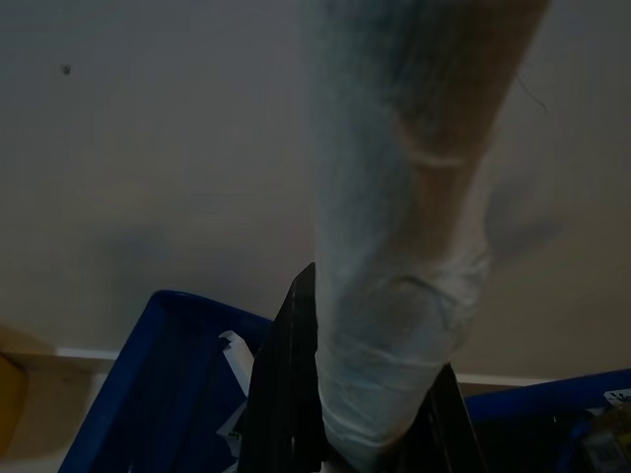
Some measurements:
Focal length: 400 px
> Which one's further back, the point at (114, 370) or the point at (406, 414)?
the point at (114, 370)
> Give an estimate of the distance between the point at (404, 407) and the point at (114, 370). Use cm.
about 52.2 cm
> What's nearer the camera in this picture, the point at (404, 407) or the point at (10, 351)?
the point at (404, 407)
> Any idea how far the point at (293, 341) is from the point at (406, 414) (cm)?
about 2.2 cm
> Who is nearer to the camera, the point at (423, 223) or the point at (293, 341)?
the point at (423, 223)
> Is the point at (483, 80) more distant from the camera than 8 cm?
no
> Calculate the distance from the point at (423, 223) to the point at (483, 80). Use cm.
about 1.7 cm
